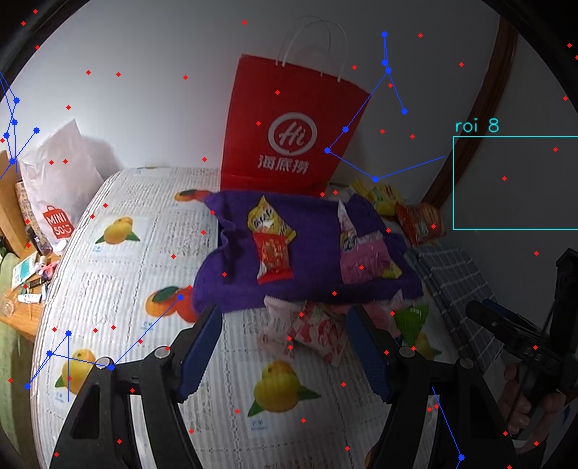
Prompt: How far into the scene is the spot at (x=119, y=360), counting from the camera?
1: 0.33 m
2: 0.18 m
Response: 2: 0.18 m

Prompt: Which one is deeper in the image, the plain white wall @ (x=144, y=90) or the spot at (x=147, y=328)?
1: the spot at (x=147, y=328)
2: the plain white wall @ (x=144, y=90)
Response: 2: the plain white wall @ (x=144, y=90)

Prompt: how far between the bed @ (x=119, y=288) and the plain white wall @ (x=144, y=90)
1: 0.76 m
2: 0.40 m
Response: 2: 0.40 m

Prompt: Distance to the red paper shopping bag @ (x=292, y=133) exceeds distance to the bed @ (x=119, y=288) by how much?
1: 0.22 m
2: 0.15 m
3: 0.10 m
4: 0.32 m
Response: 3: 0.10 m

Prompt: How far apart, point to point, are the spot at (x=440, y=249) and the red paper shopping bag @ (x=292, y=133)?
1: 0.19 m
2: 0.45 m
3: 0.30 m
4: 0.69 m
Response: 2: 0.45 m

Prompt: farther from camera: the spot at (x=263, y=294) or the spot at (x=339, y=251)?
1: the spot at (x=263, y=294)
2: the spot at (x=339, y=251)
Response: 2: the spot at (x=339, y=251)

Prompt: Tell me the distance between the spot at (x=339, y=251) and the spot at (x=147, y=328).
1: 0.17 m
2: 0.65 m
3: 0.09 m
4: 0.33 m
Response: 4: 0.33 m

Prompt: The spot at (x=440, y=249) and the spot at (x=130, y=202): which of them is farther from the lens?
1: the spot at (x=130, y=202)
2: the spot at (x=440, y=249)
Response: 2: the spot at (x=440, y=249)

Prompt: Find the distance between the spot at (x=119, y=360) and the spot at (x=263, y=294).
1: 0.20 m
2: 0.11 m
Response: 1: 0.20 m

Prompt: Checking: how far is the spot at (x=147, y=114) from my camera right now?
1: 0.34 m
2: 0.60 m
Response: 1: 0.34 m

